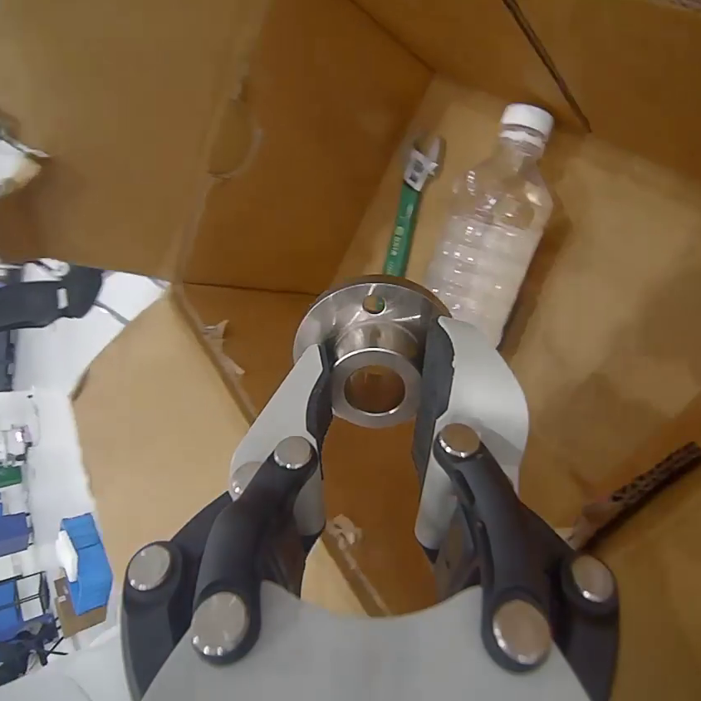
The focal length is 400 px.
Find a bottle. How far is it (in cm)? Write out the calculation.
Position in the image: (500, 206)
Opposite edges: (452, 201), (541, 236)
Span in the image = √((541 - 452)² + (236 - 201)²) = 96 px
Actual span ≈ 6.4 cm
Distance from the camera = focal length × actual span / span in the image = 400 × 6.4 / 96 = 26.7 cm
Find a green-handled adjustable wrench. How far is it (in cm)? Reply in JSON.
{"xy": [423, 167], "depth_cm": 32.4}
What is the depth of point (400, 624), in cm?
5.9
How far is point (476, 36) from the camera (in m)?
0.196
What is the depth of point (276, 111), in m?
0.267
